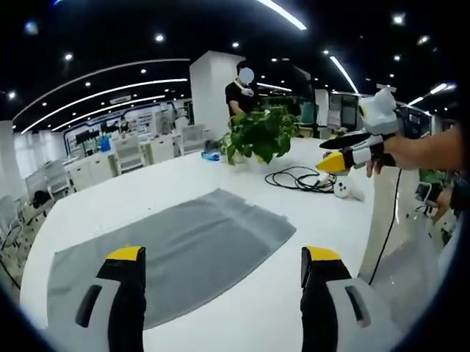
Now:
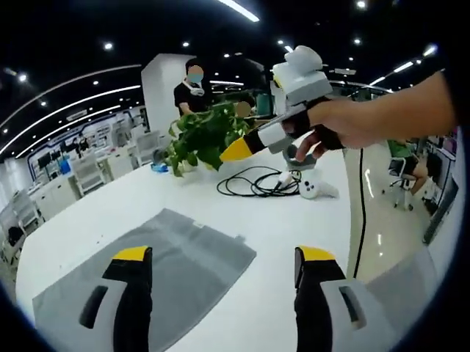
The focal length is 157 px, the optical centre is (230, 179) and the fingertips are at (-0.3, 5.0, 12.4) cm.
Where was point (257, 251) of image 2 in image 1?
[297, 227]
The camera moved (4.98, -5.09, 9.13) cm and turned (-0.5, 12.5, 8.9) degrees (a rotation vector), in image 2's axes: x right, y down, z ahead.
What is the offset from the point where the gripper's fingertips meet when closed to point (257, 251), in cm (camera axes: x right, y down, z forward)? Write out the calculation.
In image 1: (297, 227)
Lens distortion: small
With the camera's turn undone = (297, 227) rotated by (0.5, -12.5, -8.9) degrees = (265, 215)
Parallax in y = 215 - 251 = -36 px
Pixels from centre = 215 - 179 = 36 px
Depth = (focal length * move down - pixels from centre * move ahead) / parallax = (157 * (-5.09) - 36 * 9.13) / (-36) = (-799.13 - 328.68) / (-36) = -1127.81 / (-36) = 31.3 cm
Right of the camera ≈ 5.8 cm
Down from the camera ≈ 15.7 cm
From the fingertips = (right, down, depth) - fingertips = (5.8, 15.7, 31.3) - (-0.3, 5.0, 12.4) = (6.1, 10.7, 18.9) cm
Between the fingers? no
